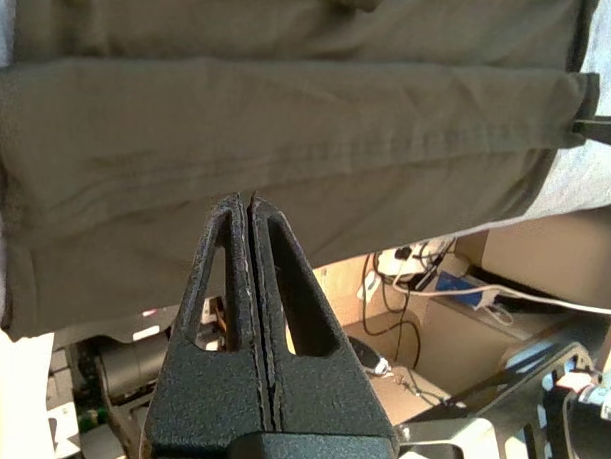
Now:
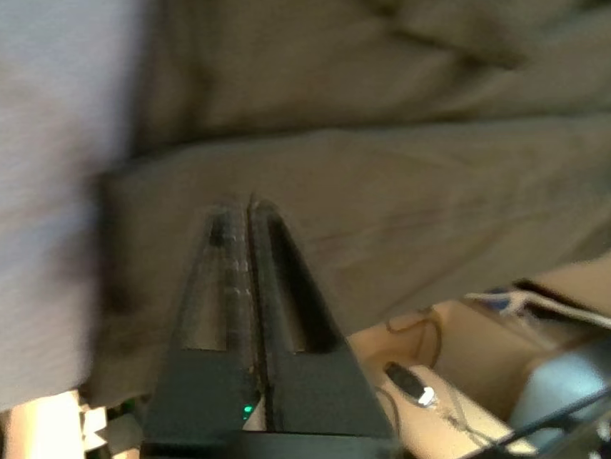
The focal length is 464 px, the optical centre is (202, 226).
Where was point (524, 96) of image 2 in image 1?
[402, 45]
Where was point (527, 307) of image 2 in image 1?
[498, 300]
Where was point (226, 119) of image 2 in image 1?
[104, 42]
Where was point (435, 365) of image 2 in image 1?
[416, 366]
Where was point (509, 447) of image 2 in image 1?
[459, 403]
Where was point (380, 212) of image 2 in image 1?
[271, 141]
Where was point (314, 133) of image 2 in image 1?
[190, 59]
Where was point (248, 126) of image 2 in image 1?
[127, 50]
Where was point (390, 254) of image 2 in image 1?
[295, 191]
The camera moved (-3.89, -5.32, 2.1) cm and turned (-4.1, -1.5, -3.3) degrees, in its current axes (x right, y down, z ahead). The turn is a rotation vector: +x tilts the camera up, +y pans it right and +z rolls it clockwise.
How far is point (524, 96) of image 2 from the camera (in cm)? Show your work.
In image 1: (402, 45)
Lens distortion: small
Without the rotation = (402, 45) rotated by (4.1, 1.5, 3.3) degrees = (435, 16)
Disparity in x = 435 - 524 = -89 px
Pixels from centre = 435 - 202 = 233 px
Depth = (focal length × move right - pixels from centre × move ahead) / disparity = (464 × (-3.89) - 233 × 2.1) / (-89) = (-1804.96 - 489.3) / (-89) = -2294.26 / (-89) = 25.8 cm
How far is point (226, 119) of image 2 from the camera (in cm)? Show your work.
In image 1: (104, 42)
Lens distortion: small
Without the rotation = (104, 42) rotated by (4.1, 1.5, 3.3) degrees = (126, -2)
Disparity in y = -2 - 119 = -121 px
Pixels from centre = -2 - 226 = -228 px
Depth = (focal length × move down - pixels from centre × move ahead) / disparity = (464 × (-5.32) - (-228) × 2.1) / (-121) = (-2468.48 - (-478.8)) / (-121) = -1989.68 / (-121) = 16.4 cm
